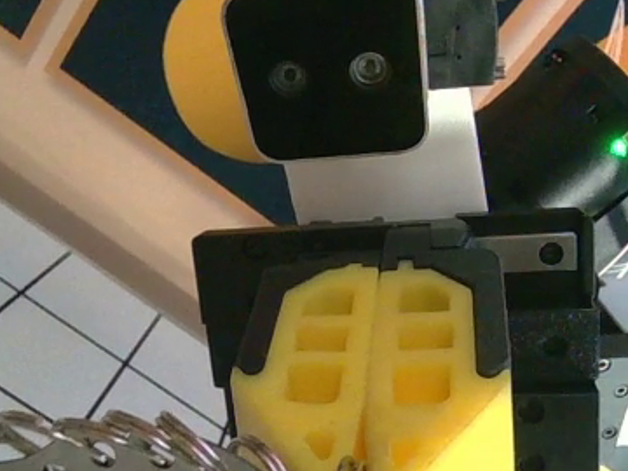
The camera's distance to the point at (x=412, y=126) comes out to 6.3 inches.
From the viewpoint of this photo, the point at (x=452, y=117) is 6.7 inches away.
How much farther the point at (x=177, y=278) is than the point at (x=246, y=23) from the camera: 23.3 inches.
